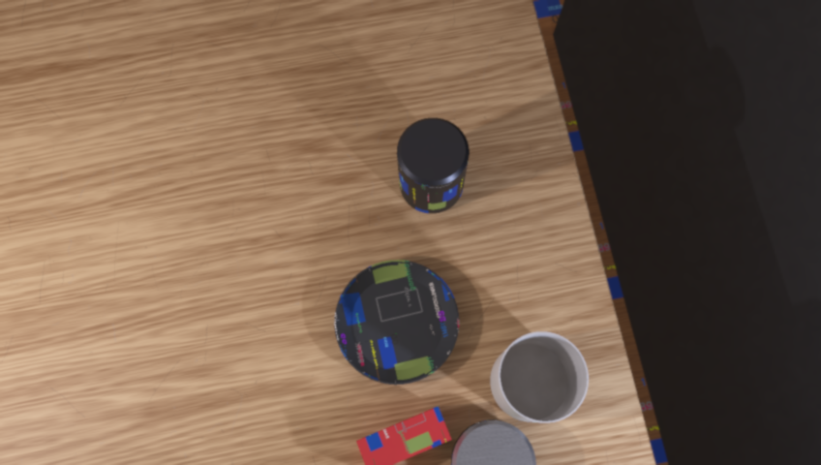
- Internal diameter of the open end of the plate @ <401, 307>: 13.1 centimetres
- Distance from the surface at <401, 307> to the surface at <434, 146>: 18.5 centimetres
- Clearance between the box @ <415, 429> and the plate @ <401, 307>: 3.2 centimetres
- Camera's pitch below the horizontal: 75°
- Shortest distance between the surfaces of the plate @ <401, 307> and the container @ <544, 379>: 4.7 centimetres
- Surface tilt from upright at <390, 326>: 90°
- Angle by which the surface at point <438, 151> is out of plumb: 90°
